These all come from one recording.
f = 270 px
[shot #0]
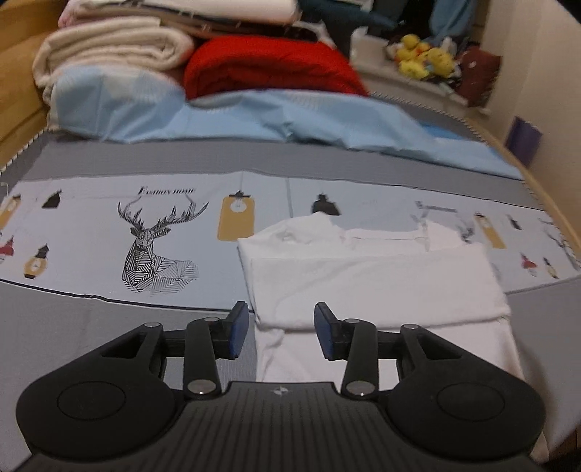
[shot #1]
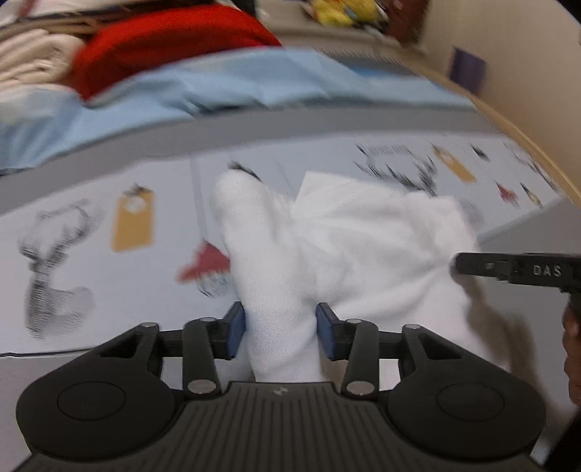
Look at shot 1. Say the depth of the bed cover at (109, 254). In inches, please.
11.7 inches
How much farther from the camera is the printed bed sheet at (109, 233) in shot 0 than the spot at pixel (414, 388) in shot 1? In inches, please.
14.0 inches
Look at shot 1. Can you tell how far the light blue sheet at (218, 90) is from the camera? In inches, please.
21.1 inches
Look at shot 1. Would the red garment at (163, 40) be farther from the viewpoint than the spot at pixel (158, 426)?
Yes
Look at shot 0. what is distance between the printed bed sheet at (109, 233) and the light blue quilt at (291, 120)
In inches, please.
20.3 inches
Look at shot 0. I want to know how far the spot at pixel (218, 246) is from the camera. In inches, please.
16.7 inches
